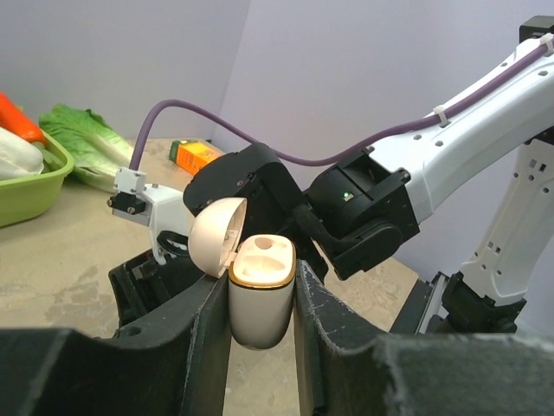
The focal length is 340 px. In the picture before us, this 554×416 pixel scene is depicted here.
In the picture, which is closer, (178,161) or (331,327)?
(331,327)

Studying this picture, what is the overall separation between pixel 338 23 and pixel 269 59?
0.201 metres

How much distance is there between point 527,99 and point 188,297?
0.915ft

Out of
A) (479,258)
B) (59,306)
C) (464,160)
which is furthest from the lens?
(479,258)

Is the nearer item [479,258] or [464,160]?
[464,160]

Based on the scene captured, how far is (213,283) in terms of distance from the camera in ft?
0.355

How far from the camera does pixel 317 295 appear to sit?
0.323 ft

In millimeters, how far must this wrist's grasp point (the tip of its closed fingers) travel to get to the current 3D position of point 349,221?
109

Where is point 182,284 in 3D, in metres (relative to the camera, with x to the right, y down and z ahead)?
(-0.079, 0.058, 0.266)

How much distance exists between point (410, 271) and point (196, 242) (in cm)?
70.9

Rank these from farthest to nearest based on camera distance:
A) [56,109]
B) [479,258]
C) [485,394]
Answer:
1. [56,109]
2. [479,258]
3. [485,394]

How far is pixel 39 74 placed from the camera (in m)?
0.588

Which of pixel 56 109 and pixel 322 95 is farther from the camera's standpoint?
pixel 322 95

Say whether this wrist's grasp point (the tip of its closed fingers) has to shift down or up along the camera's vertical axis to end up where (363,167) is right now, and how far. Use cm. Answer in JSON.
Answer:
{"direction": "up", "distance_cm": 5.9}

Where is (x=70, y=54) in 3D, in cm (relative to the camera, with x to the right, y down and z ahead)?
(-38.7, -28.5, 60.8)

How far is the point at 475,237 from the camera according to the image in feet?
2.327

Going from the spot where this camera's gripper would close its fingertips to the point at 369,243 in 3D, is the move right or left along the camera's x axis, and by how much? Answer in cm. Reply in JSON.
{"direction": "right", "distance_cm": 6.9}

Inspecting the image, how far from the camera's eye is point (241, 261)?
11.6 centimetres

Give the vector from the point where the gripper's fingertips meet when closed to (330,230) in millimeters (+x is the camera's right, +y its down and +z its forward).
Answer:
(44, -9, 106)

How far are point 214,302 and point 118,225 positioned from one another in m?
0.479

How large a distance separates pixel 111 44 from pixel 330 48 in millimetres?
472

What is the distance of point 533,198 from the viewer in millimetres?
349

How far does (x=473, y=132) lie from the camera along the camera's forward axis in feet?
0.816

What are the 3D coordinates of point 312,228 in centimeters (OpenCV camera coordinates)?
(2.1, 1.2, 23.3)

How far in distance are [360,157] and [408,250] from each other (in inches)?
23.00

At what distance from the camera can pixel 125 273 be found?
25.3cm

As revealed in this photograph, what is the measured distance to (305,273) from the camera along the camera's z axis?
12.0 cm
